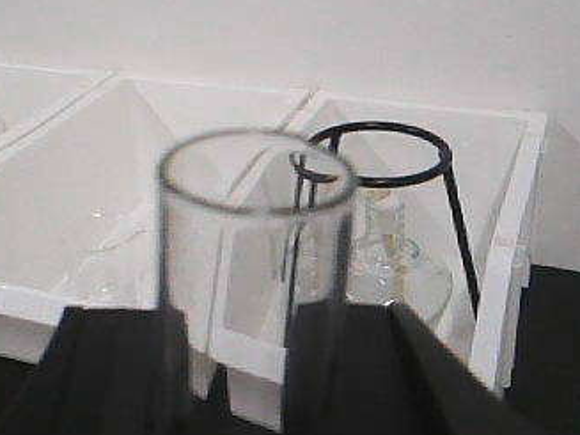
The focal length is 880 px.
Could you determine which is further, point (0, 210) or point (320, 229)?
point (0, 210)

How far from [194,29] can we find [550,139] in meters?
0.260

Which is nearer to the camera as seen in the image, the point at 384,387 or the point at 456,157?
the point at 384,387

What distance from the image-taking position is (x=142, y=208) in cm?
68.6

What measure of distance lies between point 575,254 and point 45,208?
360mm

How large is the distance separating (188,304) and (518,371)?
17.69 inches

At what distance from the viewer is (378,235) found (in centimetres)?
51.1

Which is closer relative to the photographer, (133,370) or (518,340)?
(133,370)

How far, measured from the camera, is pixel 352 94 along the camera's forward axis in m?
0.619

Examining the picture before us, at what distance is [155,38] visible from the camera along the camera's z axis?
0.650 meters

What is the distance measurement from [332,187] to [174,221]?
2.2 cm

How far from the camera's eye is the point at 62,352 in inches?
4.21

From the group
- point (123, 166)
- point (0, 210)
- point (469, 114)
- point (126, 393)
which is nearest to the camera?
point (126, 393)

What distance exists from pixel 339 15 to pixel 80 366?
1.696 ft

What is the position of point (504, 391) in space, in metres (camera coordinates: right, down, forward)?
(0.120, 0.097, 0.516)

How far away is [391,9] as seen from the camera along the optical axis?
1.905 ft

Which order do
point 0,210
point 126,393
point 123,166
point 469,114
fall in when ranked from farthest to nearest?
point 123,166, point 469,114, point 0,210, point 126,393

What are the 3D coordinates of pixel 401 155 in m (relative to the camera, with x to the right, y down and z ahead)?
(0.068, -0.038, 0.537)

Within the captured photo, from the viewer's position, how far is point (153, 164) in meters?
0.693

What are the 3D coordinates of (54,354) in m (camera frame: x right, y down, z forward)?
(-0.028, 0.016, 0.107)

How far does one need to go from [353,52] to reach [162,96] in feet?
0.501

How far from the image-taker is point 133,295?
1.927ft

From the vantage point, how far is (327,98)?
2.006ft
